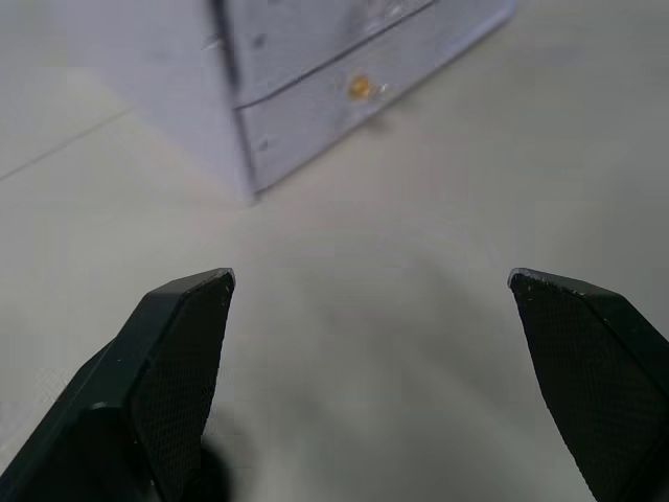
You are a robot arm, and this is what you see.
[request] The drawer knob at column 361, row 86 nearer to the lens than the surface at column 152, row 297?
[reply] no
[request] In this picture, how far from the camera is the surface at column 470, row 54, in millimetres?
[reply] 327 millimetres
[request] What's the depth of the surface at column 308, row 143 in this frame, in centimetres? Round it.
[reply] 23 centimetres
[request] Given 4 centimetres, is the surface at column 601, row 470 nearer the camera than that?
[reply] no
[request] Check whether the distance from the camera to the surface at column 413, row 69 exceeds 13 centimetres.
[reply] yes
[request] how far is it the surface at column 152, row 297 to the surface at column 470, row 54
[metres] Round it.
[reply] 0.33 metres
